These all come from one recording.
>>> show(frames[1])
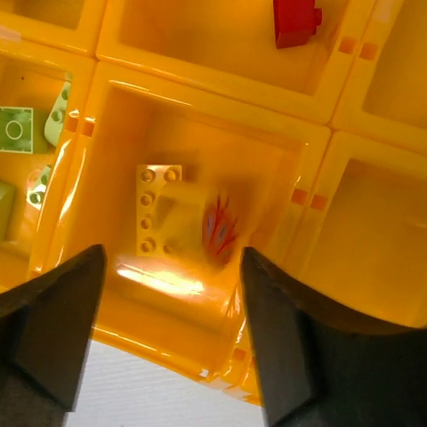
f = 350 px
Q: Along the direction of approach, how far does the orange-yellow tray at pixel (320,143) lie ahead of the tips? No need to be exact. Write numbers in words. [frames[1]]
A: four centimetres
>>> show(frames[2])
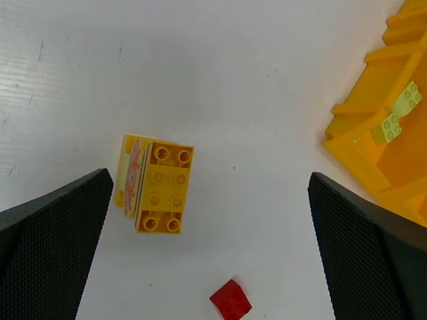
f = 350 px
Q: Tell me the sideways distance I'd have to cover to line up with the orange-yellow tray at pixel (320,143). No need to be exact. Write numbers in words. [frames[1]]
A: seven centimetres to the right
